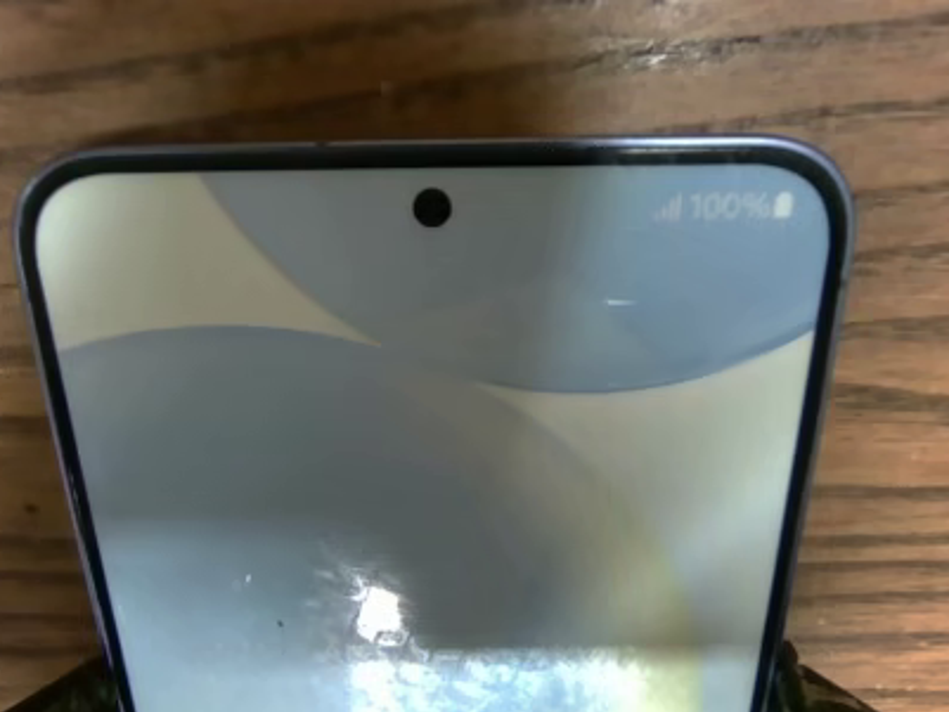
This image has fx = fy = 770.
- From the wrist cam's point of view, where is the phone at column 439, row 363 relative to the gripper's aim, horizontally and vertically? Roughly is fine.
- 0 inches to the left, then 2 inches up
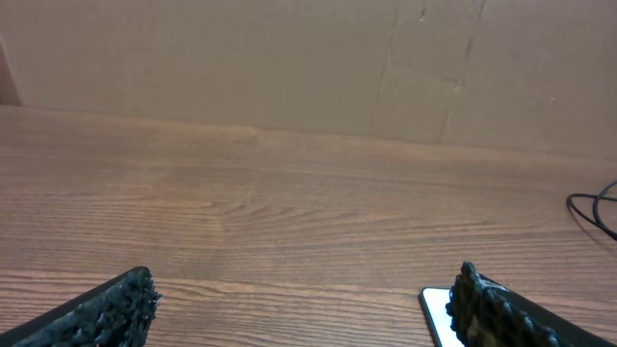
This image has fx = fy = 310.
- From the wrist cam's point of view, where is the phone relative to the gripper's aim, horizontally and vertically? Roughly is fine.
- 5 inches to the right, then 6 inches down
